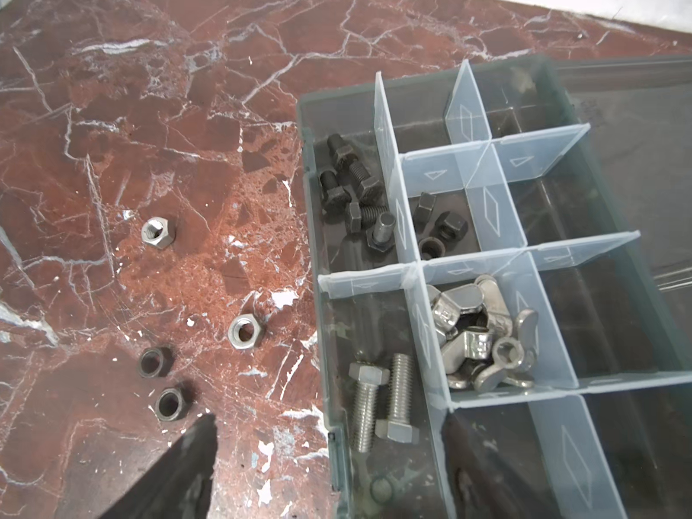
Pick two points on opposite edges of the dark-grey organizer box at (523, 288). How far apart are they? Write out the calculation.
Real span: about 27.0 cm
Endpoints: (503, 61), (539, 464)
Apparent span = sqrt((539 - 503)^2 + (464 - 61)^2) = 405 px
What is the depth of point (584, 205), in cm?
20.5
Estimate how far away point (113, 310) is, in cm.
24.7
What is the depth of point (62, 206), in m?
0.287
